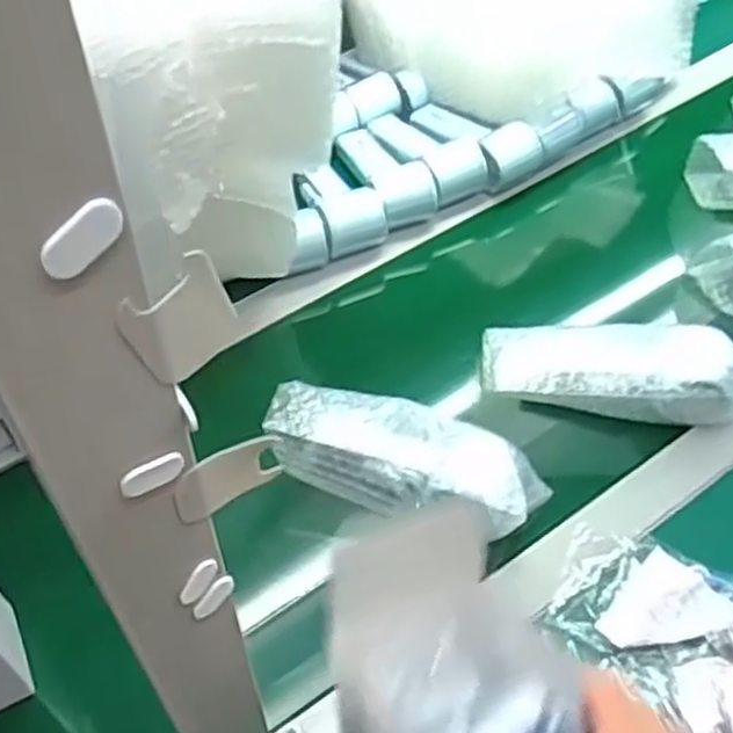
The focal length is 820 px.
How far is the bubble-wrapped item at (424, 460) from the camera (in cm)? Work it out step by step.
Opposite edges: (269, 403), (542, 505)
Real span ≈ 21.8 cm
Apparent span = √((542 - 269)² + (505 - 403)²) = 291 px
Depth = focal length × real span / apparent span = 820 × 21.8 / 291 = 61.4 cm
